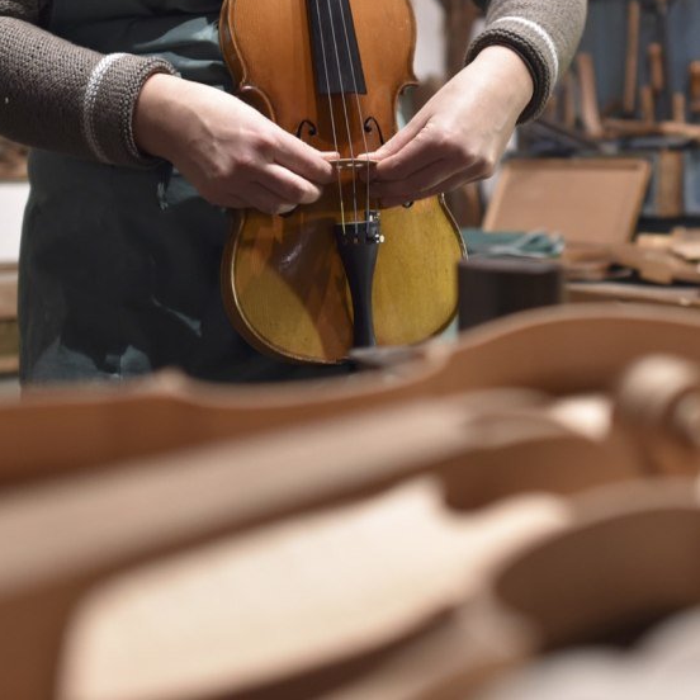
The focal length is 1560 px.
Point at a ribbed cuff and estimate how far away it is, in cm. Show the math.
Position in the image: (118, 107)
Endpoints: (107, 161), (128, 55)
Size in the image = sqrt((128 - 107)^2 + (161 - 55)^2) = 108 px
Physical size ≈ 9.2 cm
Depth = focal length * physical size / size in the image = 1560 * 9.2 / 108 = 132.9 cm
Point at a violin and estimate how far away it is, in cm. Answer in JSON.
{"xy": [331, 100], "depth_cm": 144.2}
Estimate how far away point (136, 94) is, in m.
1.31
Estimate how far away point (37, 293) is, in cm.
146.2
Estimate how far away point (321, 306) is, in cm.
138.2
